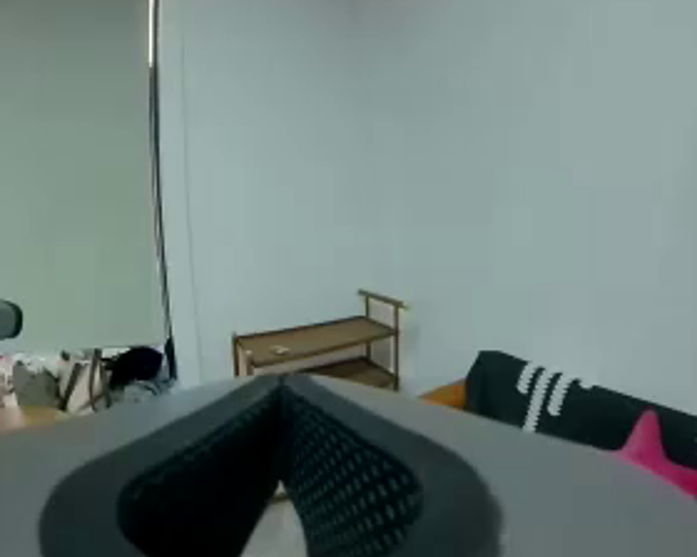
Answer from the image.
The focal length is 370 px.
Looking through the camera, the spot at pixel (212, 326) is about five feet away.
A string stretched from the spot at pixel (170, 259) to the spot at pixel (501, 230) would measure four feet.
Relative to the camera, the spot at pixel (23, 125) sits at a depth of four feet.
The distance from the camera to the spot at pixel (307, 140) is five feet.
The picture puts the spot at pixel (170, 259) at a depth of five feet.
